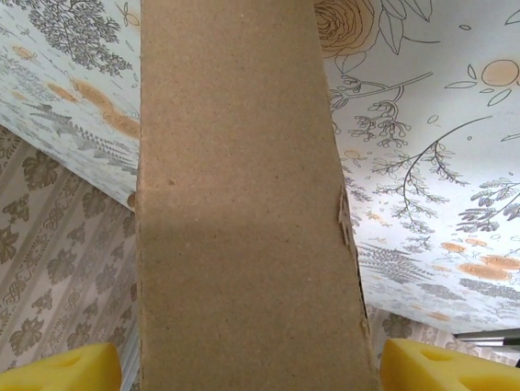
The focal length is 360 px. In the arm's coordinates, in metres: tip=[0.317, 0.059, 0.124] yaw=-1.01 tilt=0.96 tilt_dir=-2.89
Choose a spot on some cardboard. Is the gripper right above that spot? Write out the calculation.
Cardboard: at (243, 231)
Where the gripper would land: (385, 14)
Error right in the image ~ -0.013 m
Error up in the image ~ 0.022 m (as if seen from straight overhead; perspective puts the point's pixel below the landing spot)
Image right, in the arm's axes = (cos(yaw), sin(yaw)) = (cos(-1.01), sin(-1.01)) = (0.532, -0.847)
Image up, in the arm's axes = (-sin(yaw), cos(yaw)) = (0.847, 0.532)
Move = error right * image right + error up * image up = -0.013 * (0.532, -0.847) + 0.022 * (0.847, 0.532) = (0.012, 0.023) m
Target = tip + move = (0.317, 0.059) + (0.012, 0.023) = (0.329, 0.082) m
Distance to move = sqrt(0.012**2 + 0.023**2) = 0.026 m
Lined up (within 0.02 m)? 0.026 >= 0.02, so no
